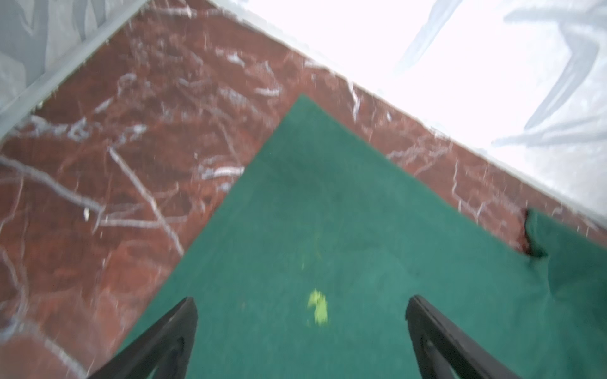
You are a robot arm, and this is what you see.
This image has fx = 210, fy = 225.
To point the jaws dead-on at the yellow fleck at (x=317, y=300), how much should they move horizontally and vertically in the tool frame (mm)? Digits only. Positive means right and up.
17, -109
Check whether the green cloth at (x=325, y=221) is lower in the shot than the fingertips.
no
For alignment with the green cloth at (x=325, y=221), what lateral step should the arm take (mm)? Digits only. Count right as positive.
30
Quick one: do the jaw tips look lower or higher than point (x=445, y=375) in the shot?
higher
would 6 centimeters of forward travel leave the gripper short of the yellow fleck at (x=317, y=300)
yes
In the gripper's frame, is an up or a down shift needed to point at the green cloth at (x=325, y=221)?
down
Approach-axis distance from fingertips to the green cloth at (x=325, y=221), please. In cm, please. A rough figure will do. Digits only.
14
